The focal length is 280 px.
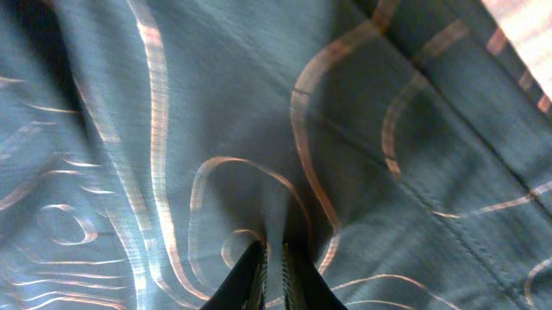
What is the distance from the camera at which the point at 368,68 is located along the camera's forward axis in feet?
0.198

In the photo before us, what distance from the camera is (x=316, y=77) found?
6.2cm

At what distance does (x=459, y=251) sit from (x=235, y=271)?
6.2 centimetres

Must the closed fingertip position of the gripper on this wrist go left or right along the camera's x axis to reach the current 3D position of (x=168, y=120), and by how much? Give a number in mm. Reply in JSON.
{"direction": "left", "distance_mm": 29}

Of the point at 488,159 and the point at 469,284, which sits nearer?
the point at 488,159

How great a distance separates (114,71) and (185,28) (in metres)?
0.025

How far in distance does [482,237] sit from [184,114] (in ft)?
0.283

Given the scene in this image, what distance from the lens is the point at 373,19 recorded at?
0.055 meters

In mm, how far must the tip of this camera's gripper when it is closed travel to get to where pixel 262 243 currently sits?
6

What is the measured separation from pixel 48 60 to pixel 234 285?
0.077 meters

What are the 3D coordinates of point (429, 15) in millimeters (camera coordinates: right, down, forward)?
(29, -26, 53)

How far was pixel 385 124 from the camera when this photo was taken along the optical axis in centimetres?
6.4

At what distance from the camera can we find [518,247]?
0.238ft

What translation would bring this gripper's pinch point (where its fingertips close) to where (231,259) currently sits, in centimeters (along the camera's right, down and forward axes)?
(-1.5, 0.4, 0.7)

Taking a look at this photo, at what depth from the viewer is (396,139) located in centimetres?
6.5

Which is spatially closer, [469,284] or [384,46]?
[384,46]

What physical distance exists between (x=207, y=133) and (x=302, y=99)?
0.028m

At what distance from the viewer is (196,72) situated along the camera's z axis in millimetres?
67

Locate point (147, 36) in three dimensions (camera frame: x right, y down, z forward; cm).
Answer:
(-2.9, -2.7, 6.5)

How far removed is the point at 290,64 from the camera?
2.42 inches

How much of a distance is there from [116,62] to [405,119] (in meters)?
0.072

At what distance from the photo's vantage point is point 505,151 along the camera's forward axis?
61mm

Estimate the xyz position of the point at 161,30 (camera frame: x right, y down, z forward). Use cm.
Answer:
(-2.5, -2.8, 6.3)
